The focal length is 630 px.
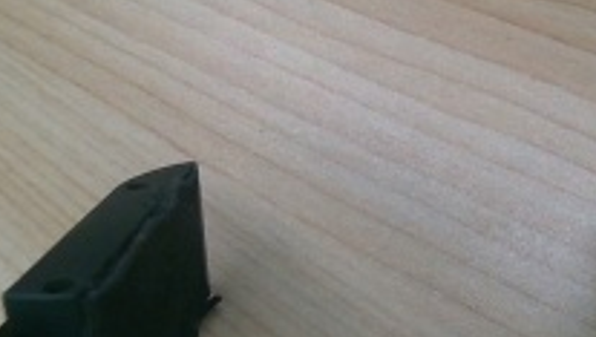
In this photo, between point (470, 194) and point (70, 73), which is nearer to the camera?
point (470, 194)

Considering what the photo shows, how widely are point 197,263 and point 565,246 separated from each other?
6.3 cm

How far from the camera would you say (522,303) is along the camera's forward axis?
102 mm

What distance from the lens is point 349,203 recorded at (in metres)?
0.113

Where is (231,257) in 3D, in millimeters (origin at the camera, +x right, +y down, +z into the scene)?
(-11, 15, 112)

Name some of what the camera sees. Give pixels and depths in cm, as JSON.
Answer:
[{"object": "light wooden table", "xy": [462, 24], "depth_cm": 12.8}]

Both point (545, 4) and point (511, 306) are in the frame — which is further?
point (545, 4)

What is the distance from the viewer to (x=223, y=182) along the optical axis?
11.8 cm

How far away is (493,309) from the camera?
0.102 meters

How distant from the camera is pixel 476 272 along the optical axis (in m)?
0.105

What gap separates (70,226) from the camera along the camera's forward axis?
118 mm

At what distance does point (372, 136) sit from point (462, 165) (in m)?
0.018

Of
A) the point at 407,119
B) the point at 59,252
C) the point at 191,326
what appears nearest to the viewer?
the point at 59,252

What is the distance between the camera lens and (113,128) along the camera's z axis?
126 mm

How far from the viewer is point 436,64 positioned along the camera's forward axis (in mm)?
124

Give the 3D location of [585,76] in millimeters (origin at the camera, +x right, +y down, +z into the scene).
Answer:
(58, -19, 120)

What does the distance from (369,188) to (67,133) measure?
0.059m

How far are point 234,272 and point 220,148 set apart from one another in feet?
0.081
